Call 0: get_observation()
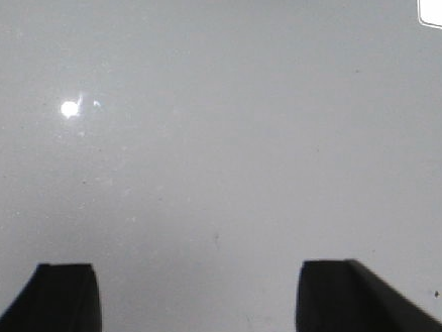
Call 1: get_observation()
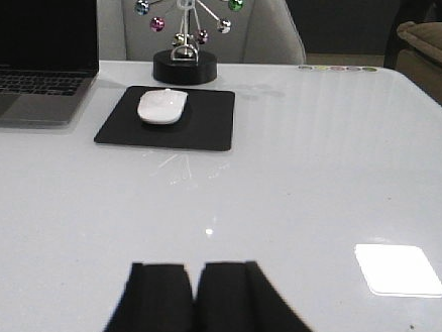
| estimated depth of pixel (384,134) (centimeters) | 65 |
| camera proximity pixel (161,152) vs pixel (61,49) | pixel (161,152) |
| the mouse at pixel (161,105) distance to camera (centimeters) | 63 |
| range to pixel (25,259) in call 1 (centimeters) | 39 |
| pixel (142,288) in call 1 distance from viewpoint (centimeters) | 10 |
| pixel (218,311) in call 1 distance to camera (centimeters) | 10 |
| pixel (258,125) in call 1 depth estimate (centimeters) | 65 |
